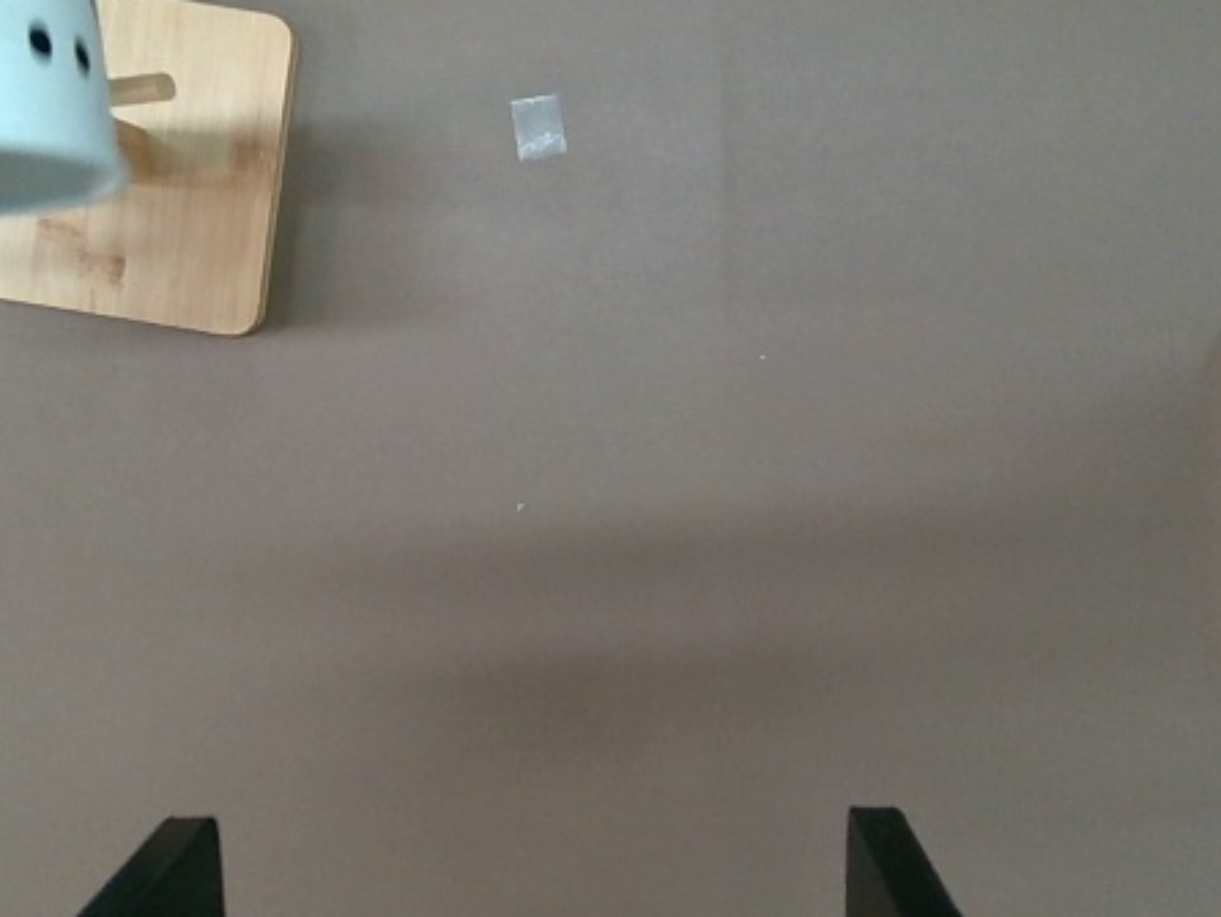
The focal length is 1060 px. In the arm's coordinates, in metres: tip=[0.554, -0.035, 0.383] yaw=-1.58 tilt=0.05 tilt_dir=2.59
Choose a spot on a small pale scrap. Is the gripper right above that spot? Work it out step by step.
Small pale scrap: at (535, 110)
Where the gripper would land: (607, 460)
Error right in the image ≈ -0.033 m
Error up in the image ≈ 0.177 m
Image right, in the arm's axes = (cos(yaw), sin(yaw)) = (cos(-1.58), sin(-1.58)) = (-0.009, -1.000)
Image up, in the arm's axes = (-sin(yaw), cos(yaw)) = (1.000, -0.009)
Move = error right × image right + error up × image up = -0.033 × (-0.009, -1.000) + 0.177 × (1.000, -0.009) = (0.177, 0.031) m
New position = tip + move = (0.554, -0.035) + (0.177, 0.031) = (0.731, -0.004) m
Length of the move = √(0.177² + 0.031²) = 0.180 m
Lined up (within 0.02 m)? 0.180 ≥ 0.02, so no
